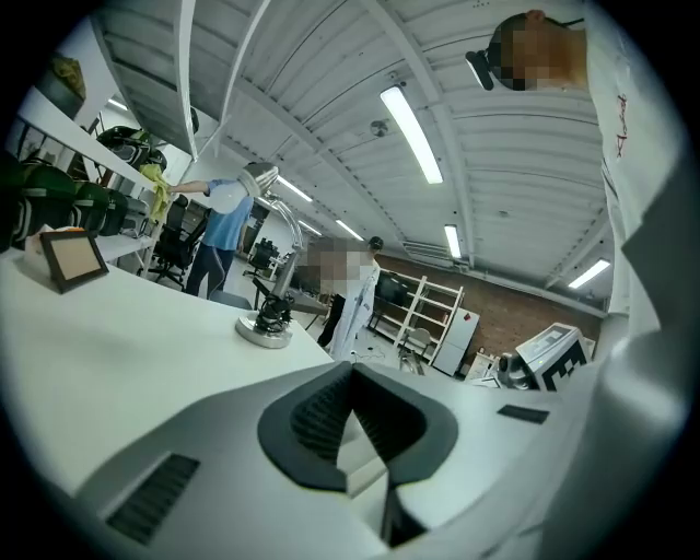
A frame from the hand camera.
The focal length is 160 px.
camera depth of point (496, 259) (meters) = 3.13
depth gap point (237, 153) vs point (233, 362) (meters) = 2.59
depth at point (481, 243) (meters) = 2.92
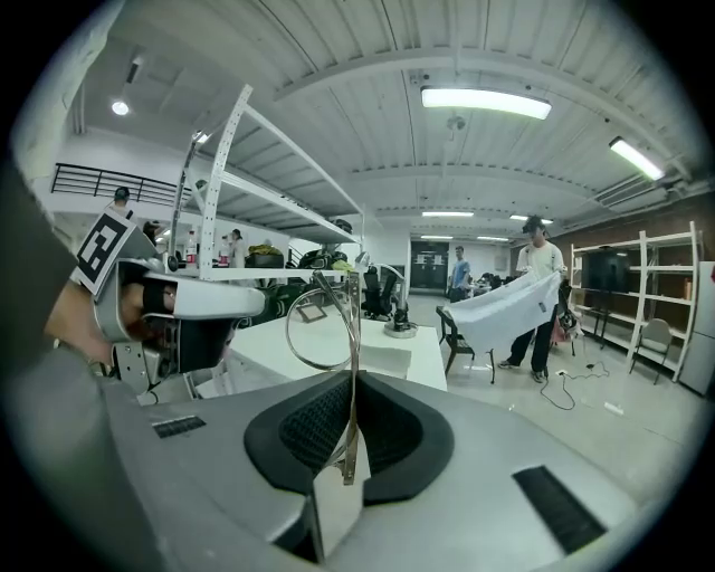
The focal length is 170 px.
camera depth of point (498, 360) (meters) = 1.68
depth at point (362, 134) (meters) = 1.84
